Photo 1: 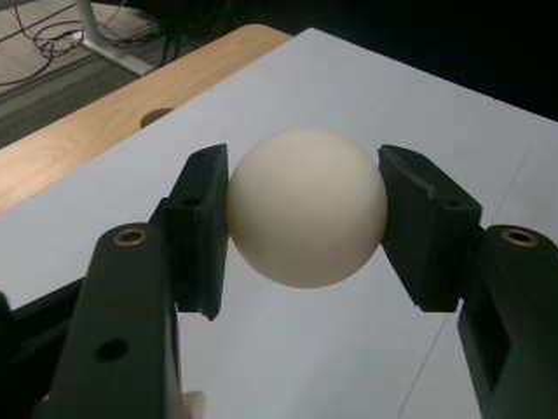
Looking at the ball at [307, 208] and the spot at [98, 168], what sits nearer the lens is the ball at [307, 208].
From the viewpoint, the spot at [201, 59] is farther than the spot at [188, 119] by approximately 118 mm.
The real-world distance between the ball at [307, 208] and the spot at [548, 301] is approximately 52 mm.
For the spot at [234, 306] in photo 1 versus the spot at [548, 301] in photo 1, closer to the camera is the spot at [548, 301] in photo 1.
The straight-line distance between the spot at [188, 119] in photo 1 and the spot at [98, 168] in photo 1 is 96 mm.
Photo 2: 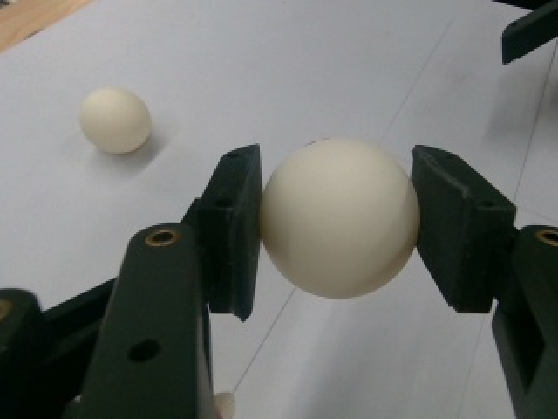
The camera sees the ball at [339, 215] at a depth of 95 mm.
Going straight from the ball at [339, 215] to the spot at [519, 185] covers 195 mm.
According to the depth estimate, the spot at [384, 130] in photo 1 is 375 mm from the camera.
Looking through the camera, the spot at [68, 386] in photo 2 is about 69 mm away.
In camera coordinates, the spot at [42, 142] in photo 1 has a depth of 370 mm.
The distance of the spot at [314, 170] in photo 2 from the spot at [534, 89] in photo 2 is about 281 mm.
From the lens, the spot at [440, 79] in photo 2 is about 295 mm away.
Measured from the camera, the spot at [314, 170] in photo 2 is 102 mm away.
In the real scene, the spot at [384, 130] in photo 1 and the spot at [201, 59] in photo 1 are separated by 257 mm, point to point.
